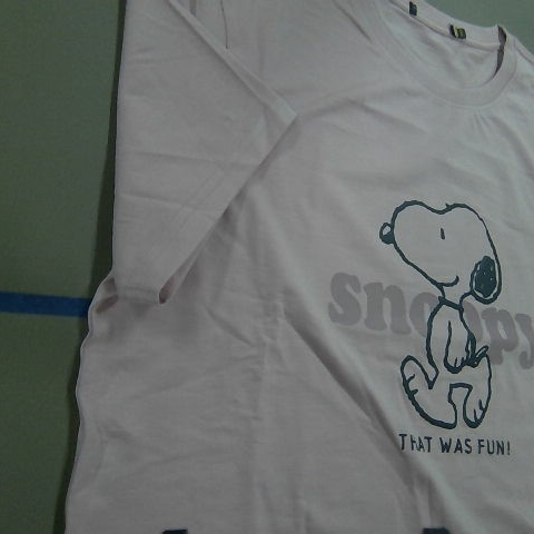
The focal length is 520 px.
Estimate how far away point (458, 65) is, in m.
0.45
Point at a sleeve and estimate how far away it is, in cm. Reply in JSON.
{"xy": [199, 121], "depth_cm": 32.0}
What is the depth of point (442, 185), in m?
0.41
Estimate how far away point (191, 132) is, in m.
0.32
